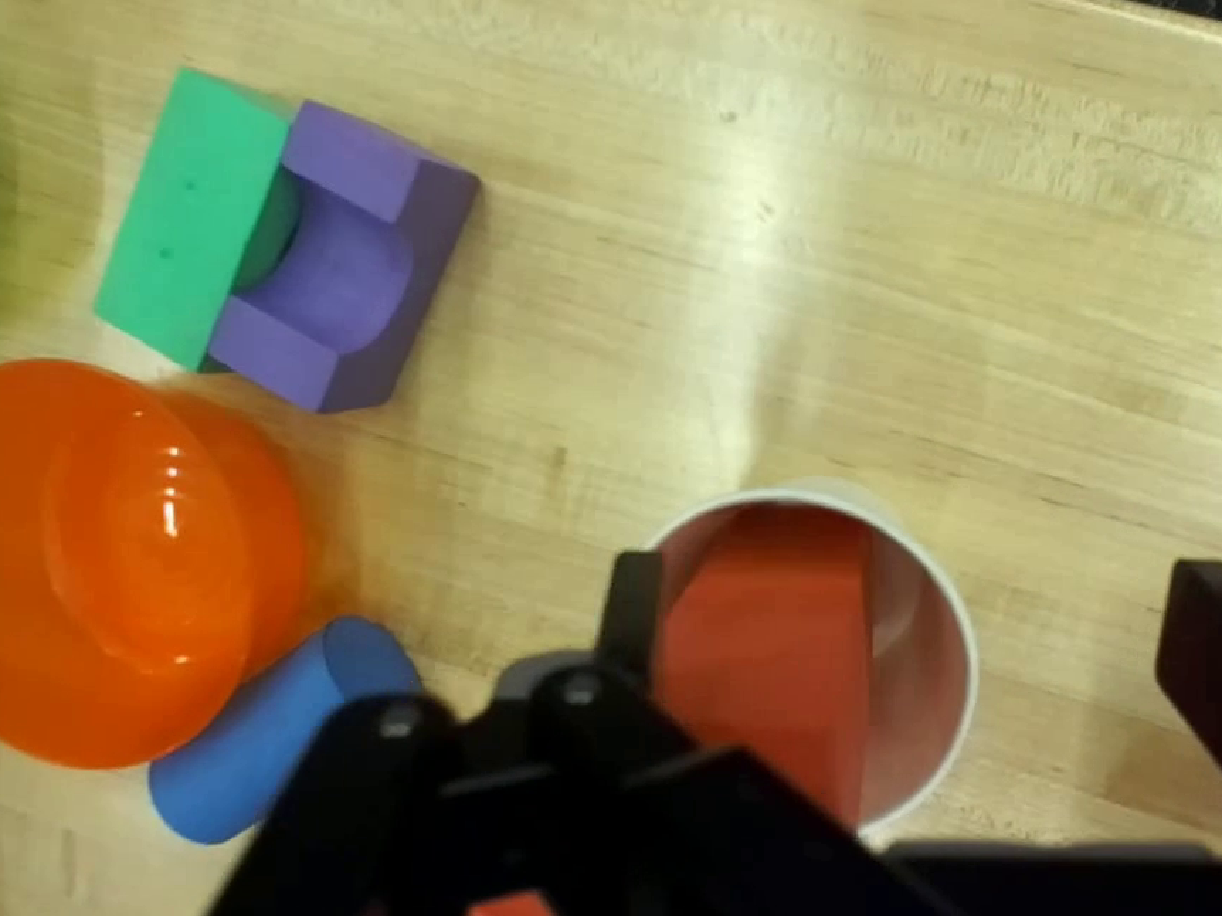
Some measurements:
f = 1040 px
Question: which one closer to camera, the purple block located at [316, 329] or the orange bowl?
Answer: The purple block is in front.

